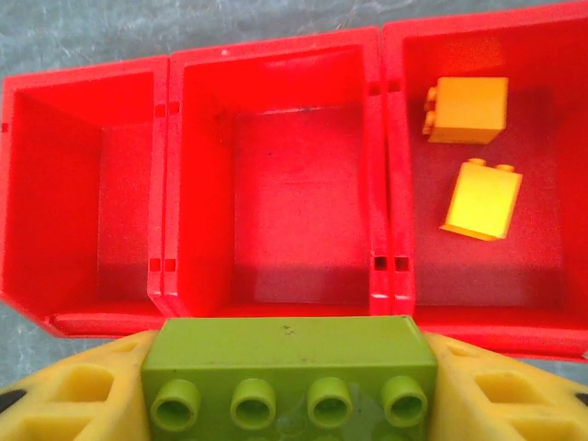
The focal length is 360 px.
The 3D distance between the lime green brick near column 289, row 363 and the point at column 507, row 231 comes to 21.6 centimetres.
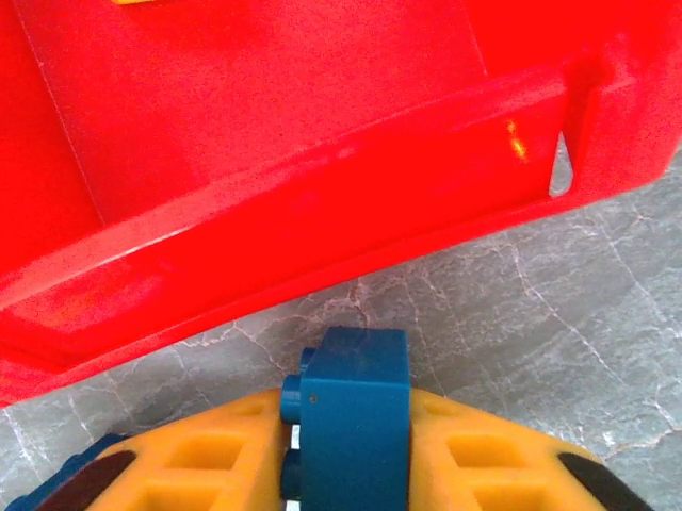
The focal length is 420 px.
The 3D distance between the point at column 420, row 418 and the point at column 174, row 293 comes to 4.8 centimetres.
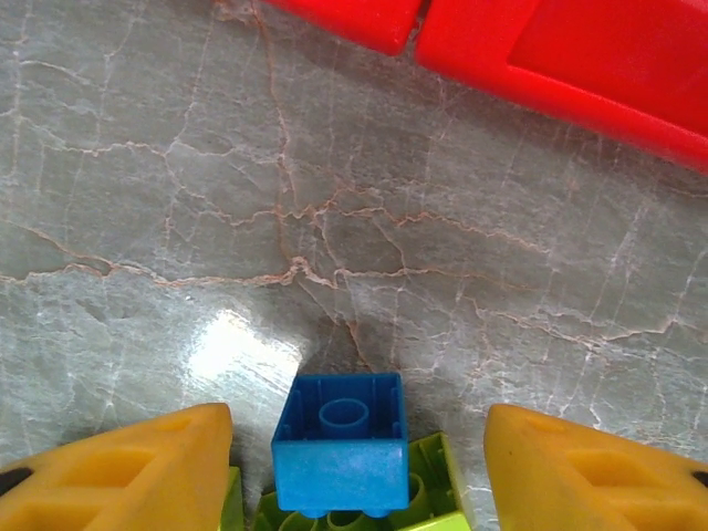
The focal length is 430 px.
The 3D distance between the point at column 605, row 216 and the upside-down blue lego near column 341, row 440 comes to 8.9 centimetres.
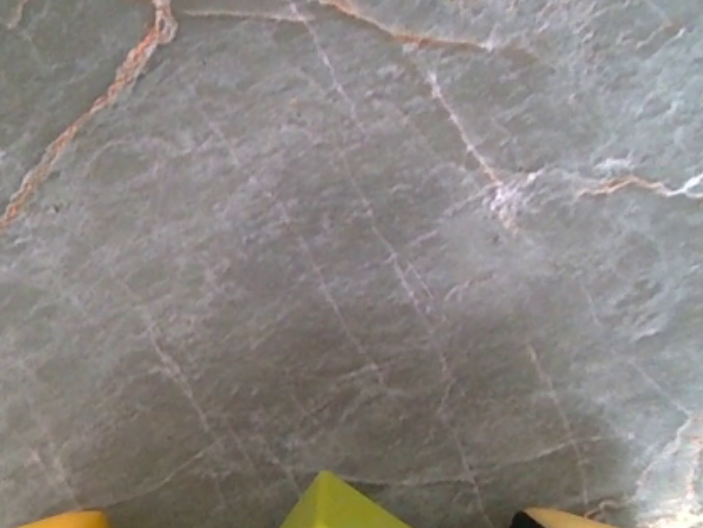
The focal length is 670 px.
The 3D distance between the point at column 283, row 137 and the point at column 107, row 363 comes to 3.9 centimetres.
